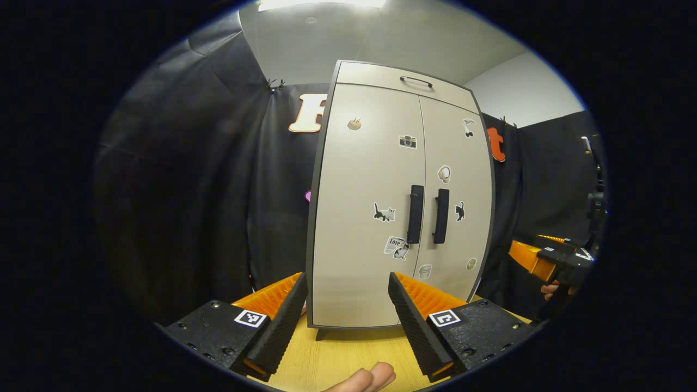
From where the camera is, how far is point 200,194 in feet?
1.428

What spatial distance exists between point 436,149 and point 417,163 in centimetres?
7.8

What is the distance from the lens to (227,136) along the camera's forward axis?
0.534 m

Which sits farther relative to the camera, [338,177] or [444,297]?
[338,177]

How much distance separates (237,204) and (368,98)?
0.690 metres

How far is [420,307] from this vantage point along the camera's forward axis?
0.262 ft

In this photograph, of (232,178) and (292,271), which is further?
(292,271)

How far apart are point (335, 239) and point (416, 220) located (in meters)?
0.178

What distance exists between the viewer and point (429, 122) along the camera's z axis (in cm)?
39.1

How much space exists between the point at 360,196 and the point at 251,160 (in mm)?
652

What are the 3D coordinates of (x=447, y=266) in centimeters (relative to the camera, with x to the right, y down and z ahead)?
(27.1, 20.9, 38.2)

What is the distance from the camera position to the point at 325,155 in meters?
0.371

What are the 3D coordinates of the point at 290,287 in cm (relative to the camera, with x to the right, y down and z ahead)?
(-4.4, 7.7, 11.2)

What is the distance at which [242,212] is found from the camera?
699mm

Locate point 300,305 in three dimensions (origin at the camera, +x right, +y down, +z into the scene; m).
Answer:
(-0.036, 0.094, 0.107)

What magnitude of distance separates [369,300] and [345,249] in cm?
18.1

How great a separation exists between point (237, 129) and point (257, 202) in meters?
0.400

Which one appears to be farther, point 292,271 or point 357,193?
point 292,271

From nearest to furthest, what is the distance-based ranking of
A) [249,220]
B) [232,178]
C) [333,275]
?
[333,275] → [232,178] → [249,220]

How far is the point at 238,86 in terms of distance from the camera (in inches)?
18.73

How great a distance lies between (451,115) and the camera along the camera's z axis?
0.397 m

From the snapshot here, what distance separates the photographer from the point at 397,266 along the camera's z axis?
375mm

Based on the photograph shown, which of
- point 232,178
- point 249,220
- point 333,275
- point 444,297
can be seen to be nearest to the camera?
point 444,297
